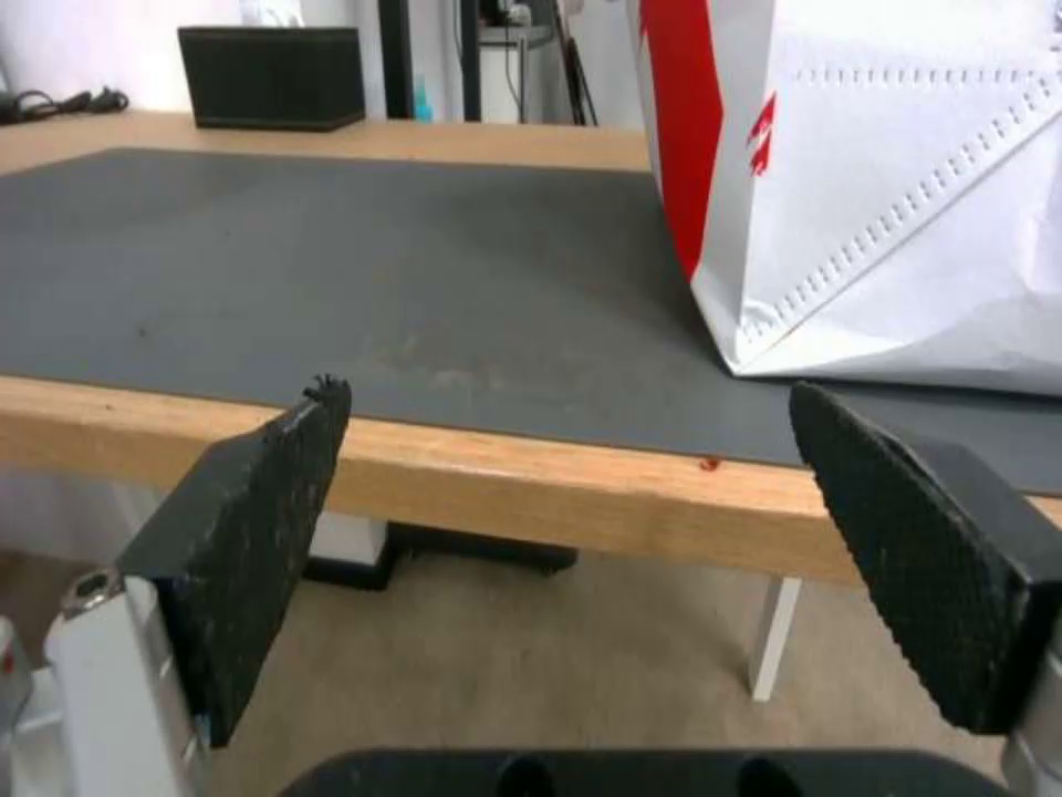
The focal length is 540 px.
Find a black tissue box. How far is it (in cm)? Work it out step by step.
Position in the image: (263, 79)
Opposite edges: (187, 77), (361, 79)
Span in the image = √((361 − 187)² + (79 − 77)²) = 174 px
Actual span ≈ 23.0 cm
Distance = focal length × actual span / span in the image = 540 × 23.0 / 174 = 71.4 cm
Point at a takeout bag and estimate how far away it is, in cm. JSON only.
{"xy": [857, 164], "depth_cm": 22.0}
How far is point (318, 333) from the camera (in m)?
0.295
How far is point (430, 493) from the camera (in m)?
0.231
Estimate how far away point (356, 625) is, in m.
1.152
